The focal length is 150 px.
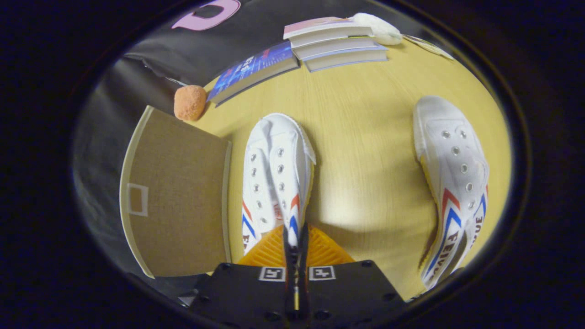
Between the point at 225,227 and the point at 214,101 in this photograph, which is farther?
the point at 214,101

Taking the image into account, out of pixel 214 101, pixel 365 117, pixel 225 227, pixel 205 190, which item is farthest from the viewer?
pixel 214 101

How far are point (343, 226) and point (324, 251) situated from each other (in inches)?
2.72

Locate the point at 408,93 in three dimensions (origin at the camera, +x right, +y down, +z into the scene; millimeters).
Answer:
(163, -129, 143)

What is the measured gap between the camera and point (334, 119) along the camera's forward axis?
0.186 metres

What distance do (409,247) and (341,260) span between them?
0.355 feet

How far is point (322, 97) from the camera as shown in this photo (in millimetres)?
202

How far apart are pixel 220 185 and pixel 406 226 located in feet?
0.900

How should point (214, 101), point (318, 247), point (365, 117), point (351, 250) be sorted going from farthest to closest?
point (214, 101) > point (365, 117) > point (351, 250) > point (318, 247)

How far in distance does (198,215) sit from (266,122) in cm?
17.5

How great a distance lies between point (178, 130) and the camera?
0.508ft

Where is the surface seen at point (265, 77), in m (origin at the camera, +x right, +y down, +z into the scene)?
(-0.069, -0.235, 0.265)

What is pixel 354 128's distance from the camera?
6.75 inches

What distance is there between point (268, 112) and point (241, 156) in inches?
3.96

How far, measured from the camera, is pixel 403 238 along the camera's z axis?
0.118 meters

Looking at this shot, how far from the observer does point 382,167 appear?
0.483 ft

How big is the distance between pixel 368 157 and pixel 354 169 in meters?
0.023

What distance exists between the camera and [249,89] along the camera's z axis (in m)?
0.290

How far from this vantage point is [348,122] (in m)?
0.177

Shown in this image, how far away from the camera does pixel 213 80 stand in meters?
0.484

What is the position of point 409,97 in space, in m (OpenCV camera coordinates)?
(0.160, -0.119, 0.142)

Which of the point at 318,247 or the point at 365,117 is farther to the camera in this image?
the point at 365,117

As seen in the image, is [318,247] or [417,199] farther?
[417,199]
